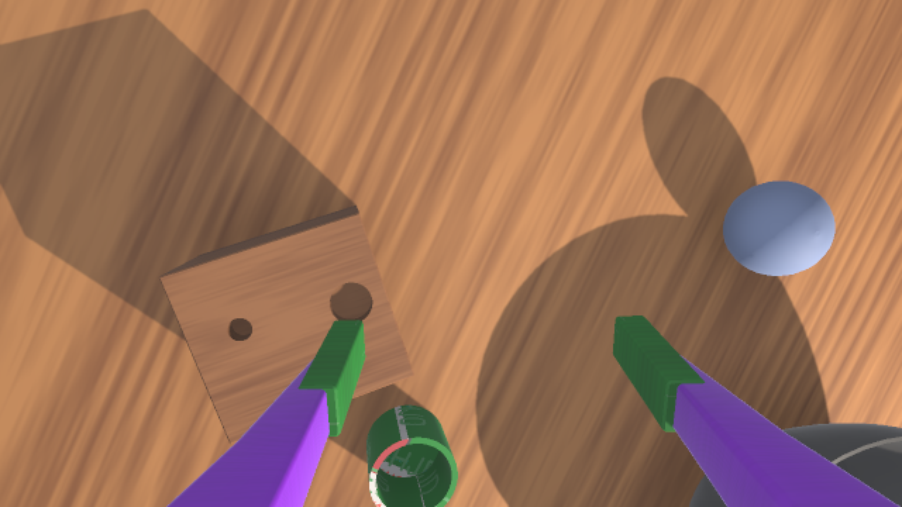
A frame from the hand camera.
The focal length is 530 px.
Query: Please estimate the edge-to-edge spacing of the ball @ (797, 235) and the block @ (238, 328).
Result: About 15.3 cm.
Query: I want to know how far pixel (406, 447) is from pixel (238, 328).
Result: About 10.1 cm.
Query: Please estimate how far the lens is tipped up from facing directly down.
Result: About 14 degrees.
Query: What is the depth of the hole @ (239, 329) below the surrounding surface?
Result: About 0.7 cm.
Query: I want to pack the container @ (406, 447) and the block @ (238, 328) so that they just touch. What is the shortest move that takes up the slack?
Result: About 3.1 cm.
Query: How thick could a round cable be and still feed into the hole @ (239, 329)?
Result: About 0.8 cm.
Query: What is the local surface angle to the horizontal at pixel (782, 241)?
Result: About 37 degrees.
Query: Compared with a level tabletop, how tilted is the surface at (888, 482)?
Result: About 58 degrees.
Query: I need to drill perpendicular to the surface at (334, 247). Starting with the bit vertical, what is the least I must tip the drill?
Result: About 0 degrees.
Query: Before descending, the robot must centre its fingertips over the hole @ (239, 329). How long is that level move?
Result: About 7.2 cm.
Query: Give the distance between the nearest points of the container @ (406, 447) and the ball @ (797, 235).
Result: About 15.3 cm.
